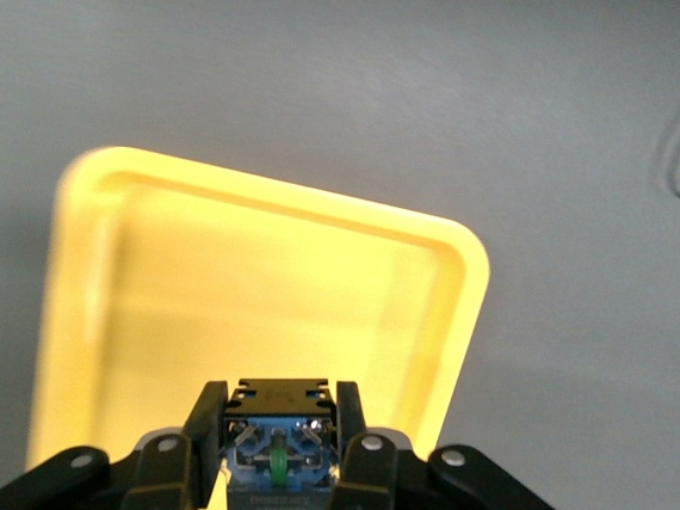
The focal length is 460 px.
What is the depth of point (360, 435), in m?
0.12
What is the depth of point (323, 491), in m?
0.14
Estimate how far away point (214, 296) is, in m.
0.31
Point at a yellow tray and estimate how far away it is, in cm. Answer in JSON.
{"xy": [196, 272], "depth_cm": 31.0}
